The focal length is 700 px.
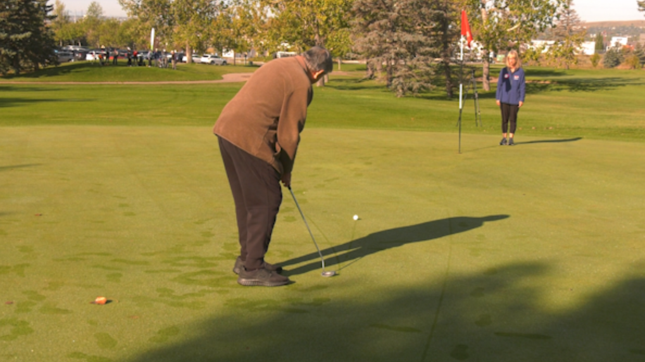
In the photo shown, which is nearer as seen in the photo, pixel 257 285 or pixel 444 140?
pixel 257 285

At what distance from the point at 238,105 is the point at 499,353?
2.58 m

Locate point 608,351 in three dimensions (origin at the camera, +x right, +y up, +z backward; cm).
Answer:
(169, -101, -411)

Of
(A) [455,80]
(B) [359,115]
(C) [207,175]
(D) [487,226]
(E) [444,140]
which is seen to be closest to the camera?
(D) [487,226]

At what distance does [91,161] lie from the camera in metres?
11.3

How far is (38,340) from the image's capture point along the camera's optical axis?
163 inches

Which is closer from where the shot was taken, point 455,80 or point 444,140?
point 444,140

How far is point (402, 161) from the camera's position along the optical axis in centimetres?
1193

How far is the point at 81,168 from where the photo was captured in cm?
1062

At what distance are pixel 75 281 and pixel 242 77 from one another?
2278 inches

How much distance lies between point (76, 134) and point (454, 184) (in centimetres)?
909

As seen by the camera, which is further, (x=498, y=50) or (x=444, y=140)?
(x=498, y=50)

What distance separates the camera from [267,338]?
4.25m

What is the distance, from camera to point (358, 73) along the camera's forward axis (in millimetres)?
77684

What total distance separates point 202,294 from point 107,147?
863cm

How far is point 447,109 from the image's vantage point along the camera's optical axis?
32845 mm

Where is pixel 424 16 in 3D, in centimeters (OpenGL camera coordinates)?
(604, 979, -4125)

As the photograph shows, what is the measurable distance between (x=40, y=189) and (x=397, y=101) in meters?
30.2

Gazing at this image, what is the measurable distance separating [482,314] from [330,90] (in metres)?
43.5

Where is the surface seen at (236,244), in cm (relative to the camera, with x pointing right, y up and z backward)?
(-82, -61, -666)

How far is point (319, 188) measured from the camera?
948cm

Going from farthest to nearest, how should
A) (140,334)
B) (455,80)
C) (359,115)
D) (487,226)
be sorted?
(455,80) > (359,115) > (487,226) > (140,334)

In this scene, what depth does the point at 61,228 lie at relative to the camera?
23.1 ft
